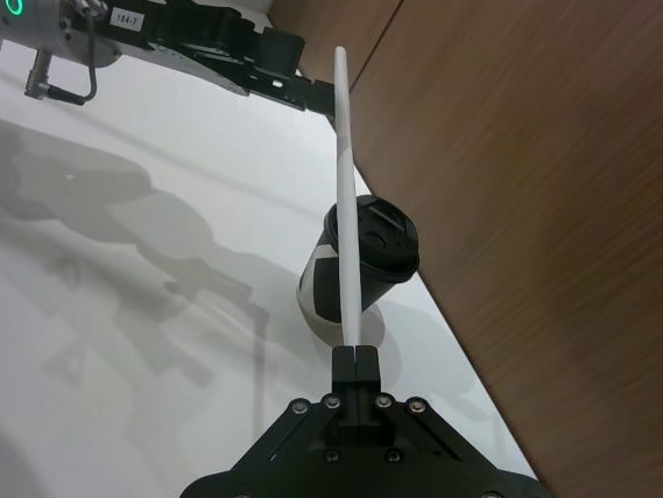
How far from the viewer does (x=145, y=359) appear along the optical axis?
324 millimetres

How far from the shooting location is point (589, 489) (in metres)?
0.39

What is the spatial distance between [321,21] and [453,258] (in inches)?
19.20

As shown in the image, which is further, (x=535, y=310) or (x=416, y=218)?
(x=416, y=218)

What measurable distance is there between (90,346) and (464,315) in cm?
36.6

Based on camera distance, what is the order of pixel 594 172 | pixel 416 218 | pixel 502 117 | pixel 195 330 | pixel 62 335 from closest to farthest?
pixel 62 335
pixel 195 330
pixel 594 172
pixel 502 117
pixel 416 218

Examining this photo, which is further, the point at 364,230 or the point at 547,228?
the point at 547,228

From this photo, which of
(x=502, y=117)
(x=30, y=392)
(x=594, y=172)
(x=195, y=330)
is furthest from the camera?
(x=502, y=117)

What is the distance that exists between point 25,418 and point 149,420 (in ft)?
0.23

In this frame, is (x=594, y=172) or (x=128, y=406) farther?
(x=594, y=172)

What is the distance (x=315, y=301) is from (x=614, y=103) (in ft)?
1.00

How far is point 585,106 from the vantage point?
1.330ft

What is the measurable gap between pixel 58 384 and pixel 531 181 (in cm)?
42.8

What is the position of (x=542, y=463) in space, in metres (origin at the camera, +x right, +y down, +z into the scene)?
(0.195, 0.199, 0.423)

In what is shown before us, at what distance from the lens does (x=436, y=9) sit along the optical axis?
55.6 centimetres

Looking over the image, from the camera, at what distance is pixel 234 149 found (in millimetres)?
547

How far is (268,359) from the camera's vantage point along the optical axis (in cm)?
37.3

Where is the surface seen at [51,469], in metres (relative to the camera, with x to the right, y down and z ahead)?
(-0.159, 0.125, 0.254)

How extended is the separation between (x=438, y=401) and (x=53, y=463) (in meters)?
0.31

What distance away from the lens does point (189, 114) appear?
552 mm

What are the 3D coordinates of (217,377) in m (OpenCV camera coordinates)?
(-0.086, 0.096, 0.342)

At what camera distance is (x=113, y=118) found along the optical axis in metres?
0.49

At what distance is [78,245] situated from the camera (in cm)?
36.2
